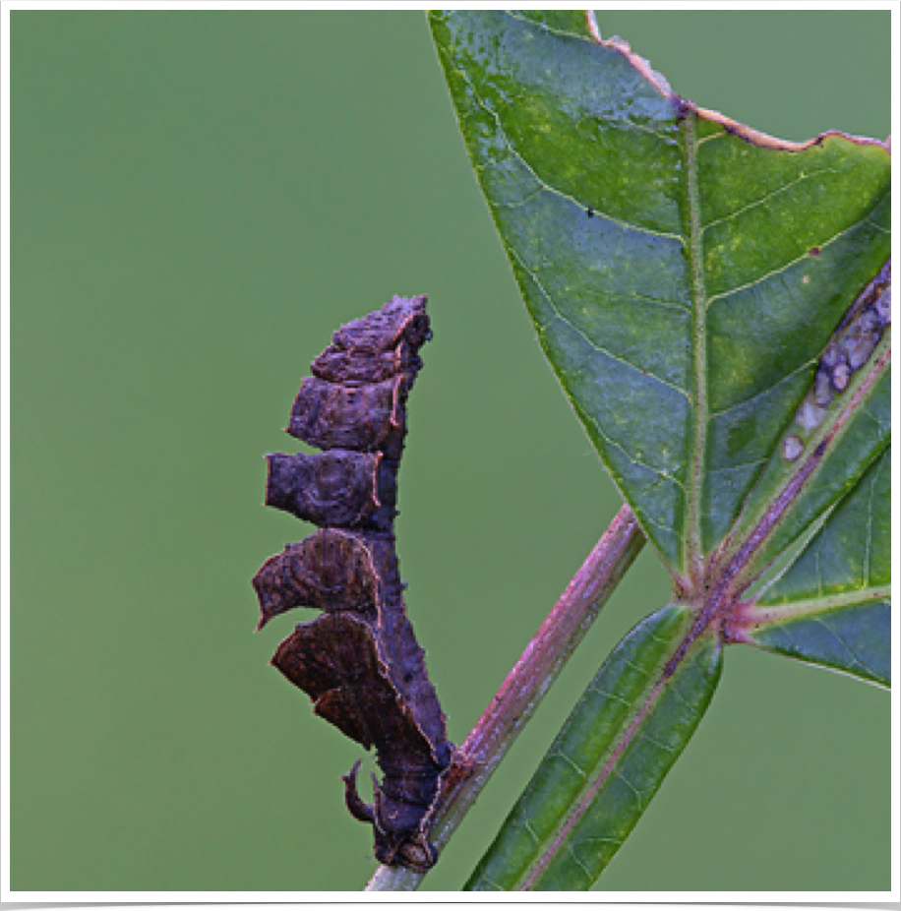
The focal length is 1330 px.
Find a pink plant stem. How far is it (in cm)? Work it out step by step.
Location: (528, 685)
Edges: (392, 888), (634, 516)
Size in pixels = √((634 - 392)² + (888 - 516)²) = 444 px
Real size ≈ 2.4 cm
Depth = focal length × real size / size in pixels = 1330 × 2.4 / 444 = 7.2 cm
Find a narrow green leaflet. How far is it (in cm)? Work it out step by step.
Location: (606, 760)
Edges: (508, 890), (692, 615)
Size in pixels = √((692 - 508)² + (890 - 615)²) = 331 px
Real size ≈ 1.7 cm
Depth = focal length × real size / size in pixels = 1330 × 1.7 / 331 = 6.8 cm
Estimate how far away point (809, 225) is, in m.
0.063
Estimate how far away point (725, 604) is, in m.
0.065
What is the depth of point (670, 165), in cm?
6.3
